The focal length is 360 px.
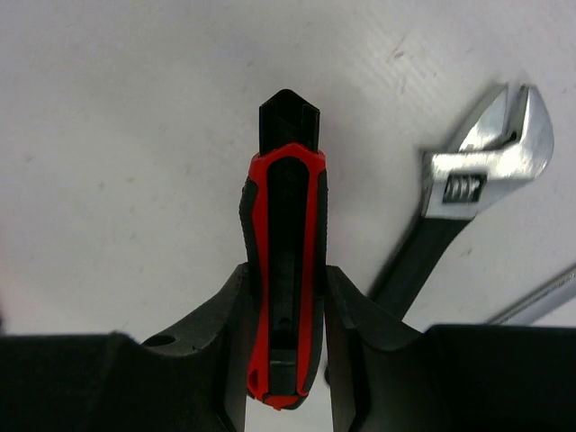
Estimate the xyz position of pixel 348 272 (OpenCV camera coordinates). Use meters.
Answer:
(0.029, 0.028, 0.185)

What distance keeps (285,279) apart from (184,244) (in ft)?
0.239

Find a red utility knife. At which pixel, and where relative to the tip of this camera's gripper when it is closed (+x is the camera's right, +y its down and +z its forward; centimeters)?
(283,261), offset (-0.1, -0.7, -1.6)

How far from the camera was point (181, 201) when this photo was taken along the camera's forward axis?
0.172 meters

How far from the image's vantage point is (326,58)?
14.0cm

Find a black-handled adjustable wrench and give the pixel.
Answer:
(459,206)

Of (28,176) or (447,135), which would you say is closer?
(447,135)

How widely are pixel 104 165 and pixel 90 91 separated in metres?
0.033

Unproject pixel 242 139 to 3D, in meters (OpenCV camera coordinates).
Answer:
(-0.022, -0.035, 0.157)

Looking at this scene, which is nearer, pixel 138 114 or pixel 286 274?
pixel 286 274

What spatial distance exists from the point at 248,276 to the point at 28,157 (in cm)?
12.7

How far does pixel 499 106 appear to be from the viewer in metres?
0.140

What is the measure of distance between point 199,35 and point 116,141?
61mm

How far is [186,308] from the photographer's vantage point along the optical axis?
20.3 cm

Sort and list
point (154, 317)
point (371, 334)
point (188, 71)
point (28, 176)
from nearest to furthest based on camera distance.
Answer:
point (371, 334), point (188, 71), point (28, 176), point (154, 317)

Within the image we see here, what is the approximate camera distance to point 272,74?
0.472ft

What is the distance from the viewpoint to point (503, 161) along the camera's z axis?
0.479ft

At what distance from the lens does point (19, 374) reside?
0.032 meters

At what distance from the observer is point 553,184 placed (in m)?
0.157
